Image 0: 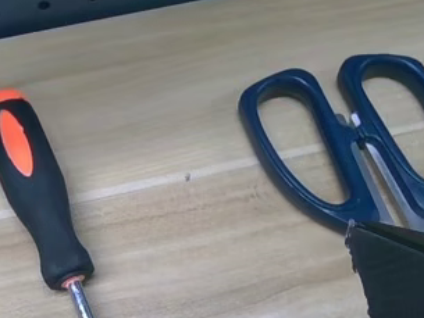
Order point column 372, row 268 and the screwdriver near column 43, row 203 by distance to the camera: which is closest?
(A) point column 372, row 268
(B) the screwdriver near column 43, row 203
A
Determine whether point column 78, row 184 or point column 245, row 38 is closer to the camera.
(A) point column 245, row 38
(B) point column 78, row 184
B
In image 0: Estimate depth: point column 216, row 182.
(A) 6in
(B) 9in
B
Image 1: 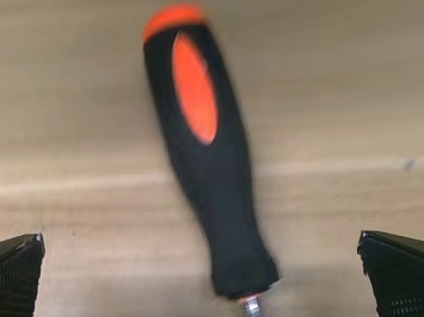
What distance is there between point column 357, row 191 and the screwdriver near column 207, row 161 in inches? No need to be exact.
2in.
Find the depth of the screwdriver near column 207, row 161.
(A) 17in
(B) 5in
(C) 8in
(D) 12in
B
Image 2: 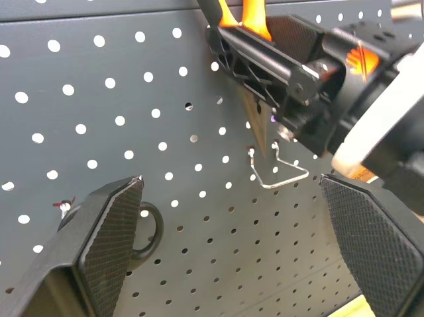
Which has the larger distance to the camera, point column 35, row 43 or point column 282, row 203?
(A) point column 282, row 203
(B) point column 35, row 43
A
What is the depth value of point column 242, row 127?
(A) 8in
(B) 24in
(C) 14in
A
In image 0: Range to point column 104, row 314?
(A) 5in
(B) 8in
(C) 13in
B
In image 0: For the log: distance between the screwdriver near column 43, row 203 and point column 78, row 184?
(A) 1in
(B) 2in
A
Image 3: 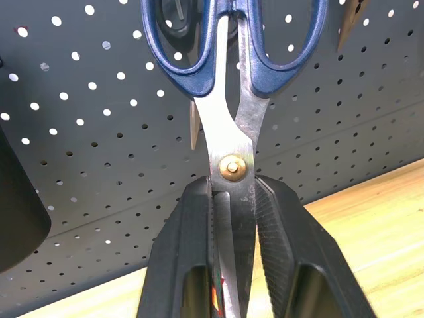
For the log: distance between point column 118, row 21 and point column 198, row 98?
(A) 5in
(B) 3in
A
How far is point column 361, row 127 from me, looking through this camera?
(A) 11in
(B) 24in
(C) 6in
A
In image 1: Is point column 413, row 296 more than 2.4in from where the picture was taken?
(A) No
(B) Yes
B
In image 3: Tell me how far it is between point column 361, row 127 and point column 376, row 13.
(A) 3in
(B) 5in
B
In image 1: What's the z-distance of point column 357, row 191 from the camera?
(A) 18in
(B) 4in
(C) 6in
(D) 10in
C
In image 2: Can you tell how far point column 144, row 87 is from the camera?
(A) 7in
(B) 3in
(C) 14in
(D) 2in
A
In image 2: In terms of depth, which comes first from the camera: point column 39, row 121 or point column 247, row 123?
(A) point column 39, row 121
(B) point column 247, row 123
A
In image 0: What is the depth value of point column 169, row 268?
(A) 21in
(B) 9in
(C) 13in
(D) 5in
B
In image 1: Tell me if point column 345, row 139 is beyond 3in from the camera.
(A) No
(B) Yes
B
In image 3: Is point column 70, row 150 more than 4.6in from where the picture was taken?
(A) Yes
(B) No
A
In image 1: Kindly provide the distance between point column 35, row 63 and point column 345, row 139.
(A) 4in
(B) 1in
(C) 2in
A
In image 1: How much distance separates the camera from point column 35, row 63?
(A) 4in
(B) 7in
B
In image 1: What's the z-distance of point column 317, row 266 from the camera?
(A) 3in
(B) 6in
B
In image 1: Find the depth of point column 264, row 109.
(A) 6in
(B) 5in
A
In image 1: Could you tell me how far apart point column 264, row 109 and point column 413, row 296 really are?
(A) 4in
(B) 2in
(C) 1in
A
